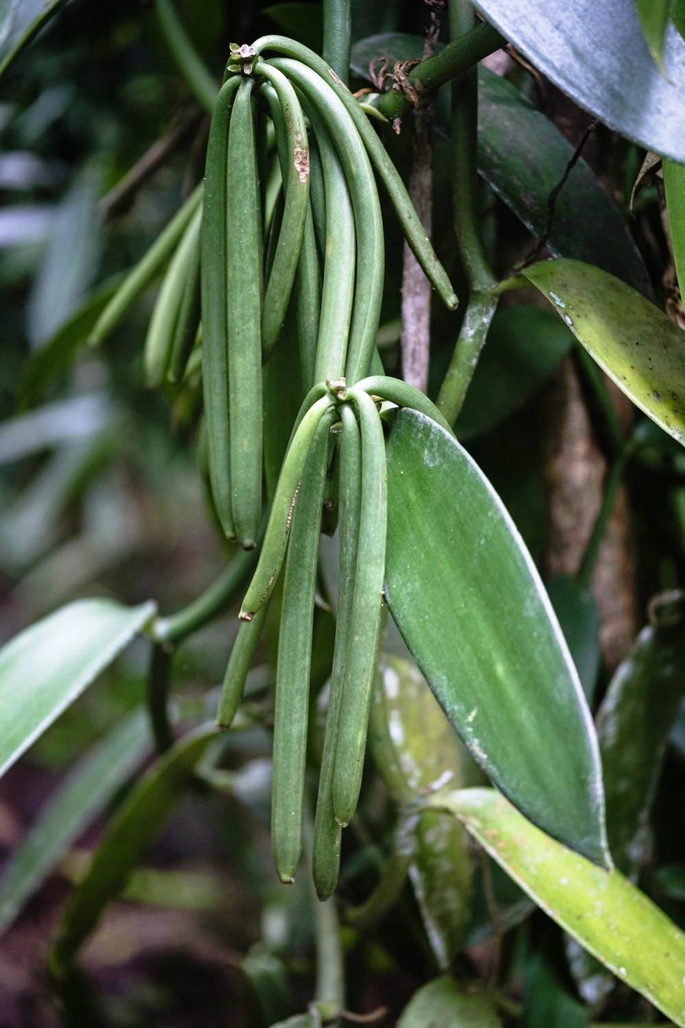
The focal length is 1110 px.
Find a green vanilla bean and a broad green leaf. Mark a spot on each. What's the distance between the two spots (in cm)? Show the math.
Green vanilla bean: at (341, 643), depth ≈ 39.4 cm
Broad green leaf: at (488, 634), depth ≈ 38.0 cm
Difference across the image ≈ 5.0 cm
Depth difference = 39.4 - 38.0 = 1.4 cm
Distance = √(difference across the image² + depth difference²) = √(5.0² + 1.4²) = 5.2 cm
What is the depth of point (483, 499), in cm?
39.2
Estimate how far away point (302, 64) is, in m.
0.435
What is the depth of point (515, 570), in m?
0.377
